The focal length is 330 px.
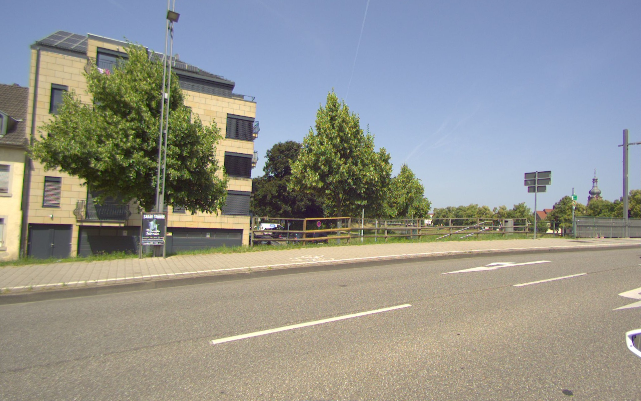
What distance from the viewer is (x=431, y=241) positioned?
46.1 feet

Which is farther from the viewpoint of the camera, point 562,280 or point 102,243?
point 102,243

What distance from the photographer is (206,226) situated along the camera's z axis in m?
23.2

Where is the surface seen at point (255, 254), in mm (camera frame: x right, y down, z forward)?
(-2031, 1485, 9888)

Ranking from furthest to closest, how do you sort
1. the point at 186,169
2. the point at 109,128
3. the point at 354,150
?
the point at 354,150
the point at 186,169
the point at 109,128

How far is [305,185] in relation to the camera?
15.4 metres

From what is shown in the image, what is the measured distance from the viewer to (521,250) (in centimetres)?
1280

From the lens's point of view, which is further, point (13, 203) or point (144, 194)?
point (13, 203)

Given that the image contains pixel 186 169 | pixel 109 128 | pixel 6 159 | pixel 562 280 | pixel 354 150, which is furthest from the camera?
pixel 6 159

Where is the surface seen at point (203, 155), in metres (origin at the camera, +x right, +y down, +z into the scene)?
(-4.48, -1.73, 12.34)

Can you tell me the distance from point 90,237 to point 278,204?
1029 inches

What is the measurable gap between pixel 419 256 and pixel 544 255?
174 inches

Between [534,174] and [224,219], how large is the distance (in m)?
19.7

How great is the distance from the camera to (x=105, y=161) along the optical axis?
10176mm

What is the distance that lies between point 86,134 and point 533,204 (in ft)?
69.0

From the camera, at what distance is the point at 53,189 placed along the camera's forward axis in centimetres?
1960

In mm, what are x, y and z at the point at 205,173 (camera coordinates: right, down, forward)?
(-4411, -1069, 12339)

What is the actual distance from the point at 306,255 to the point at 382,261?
2.25 meters

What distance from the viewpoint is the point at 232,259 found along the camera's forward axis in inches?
350

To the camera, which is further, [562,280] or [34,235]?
[34,235]

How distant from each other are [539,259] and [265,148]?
42.8 metres

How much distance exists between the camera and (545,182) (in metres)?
18.1

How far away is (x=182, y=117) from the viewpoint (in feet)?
37.8
